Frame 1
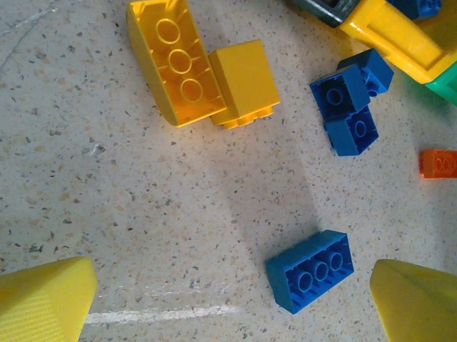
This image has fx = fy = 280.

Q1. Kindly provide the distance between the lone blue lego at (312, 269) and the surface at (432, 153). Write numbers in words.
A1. eight inches

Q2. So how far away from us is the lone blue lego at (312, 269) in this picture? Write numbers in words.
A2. eight inches

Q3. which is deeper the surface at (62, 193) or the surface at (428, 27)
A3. the surface at (428, 27)

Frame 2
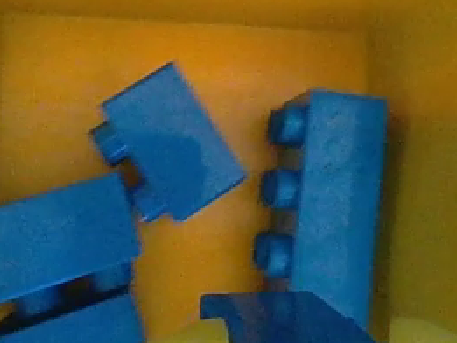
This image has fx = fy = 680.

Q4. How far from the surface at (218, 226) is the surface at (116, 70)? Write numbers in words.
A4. two inches

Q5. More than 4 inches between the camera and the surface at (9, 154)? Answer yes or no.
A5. yes

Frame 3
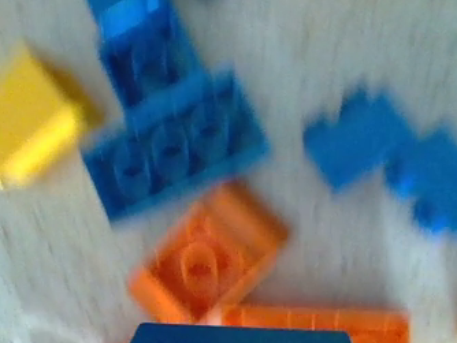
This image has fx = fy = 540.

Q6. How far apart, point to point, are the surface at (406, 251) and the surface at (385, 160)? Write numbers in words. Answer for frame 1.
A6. four inches

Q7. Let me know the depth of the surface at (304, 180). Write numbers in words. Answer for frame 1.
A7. nine inches

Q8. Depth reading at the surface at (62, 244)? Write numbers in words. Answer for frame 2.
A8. six inches

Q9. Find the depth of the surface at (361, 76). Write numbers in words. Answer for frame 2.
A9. seven inches

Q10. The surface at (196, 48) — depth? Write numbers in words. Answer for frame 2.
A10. seven inches

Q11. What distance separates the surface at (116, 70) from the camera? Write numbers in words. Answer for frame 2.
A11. seven inches

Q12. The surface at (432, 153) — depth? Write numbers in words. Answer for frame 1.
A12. eleven inches

